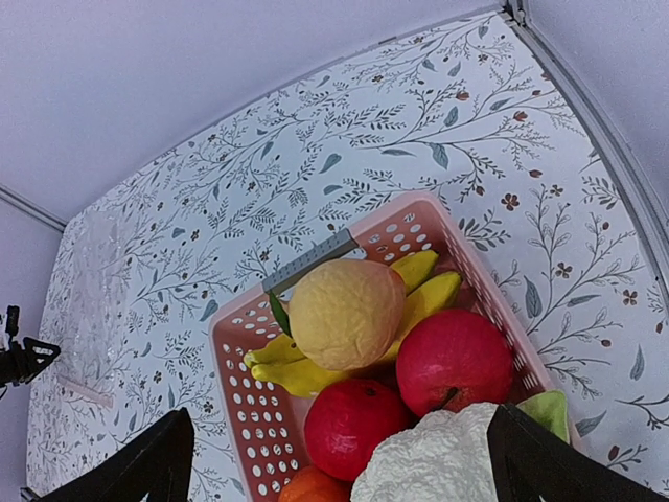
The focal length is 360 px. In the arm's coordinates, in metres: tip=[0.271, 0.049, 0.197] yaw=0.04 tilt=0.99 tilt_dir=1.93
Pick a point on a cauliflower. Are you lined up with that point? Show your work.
Cauliflower: pixel (437, 460)
Spot straight below the gripper: (423, 420)
Offset right in the picture ~ 0.013 m
Offset up in the picture ~ -0.020 m
Picture right, in the arm's axes = (cos(yaw), sin(yaw)) = (cos(0.04), sin(0.04)) = (0.999, 0.040)
Picture up, in the arm's axes = (-sin(yaw), cos(yaw)) = (-0.040, 0.999)
Move = offset right * picture right + offset up * picture up = 0.013 * (0.999, 0.040) + (-0.020) * (-0.040, 0.999) = (0.014, -0.019) m
New position = tip + move = (0.271, 0.049) + (0.014, -0.019) = (0.285, 0.030) m
Distance to move = sqrt(0.014**2 + (-0.019)**2) = 0.024 m
Lined up (within 0.02 m)? 0.024 >= 0.02, so no
